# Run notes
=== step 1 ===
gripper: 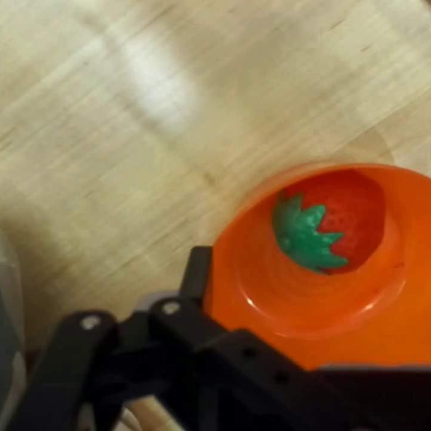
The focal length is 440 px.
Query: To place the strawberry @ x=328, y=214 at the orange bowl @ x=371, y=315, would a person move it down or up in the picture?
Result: down
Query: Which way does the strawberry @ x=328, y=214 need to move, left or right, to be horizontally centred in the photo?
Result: left
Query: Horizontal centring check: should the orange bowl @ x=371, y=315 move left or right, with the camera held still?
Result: left
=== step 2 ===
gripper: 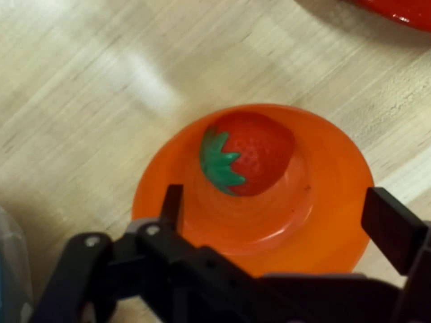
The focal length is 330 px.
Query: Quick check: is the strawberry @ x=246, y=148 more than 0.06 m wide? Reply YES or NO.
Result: NO
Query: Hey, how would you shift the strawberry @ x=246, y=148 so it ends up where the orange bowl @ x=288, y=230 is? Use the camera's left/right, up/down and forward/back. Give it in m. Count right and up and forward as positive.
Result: (+0.030, -0.050, +0.039)
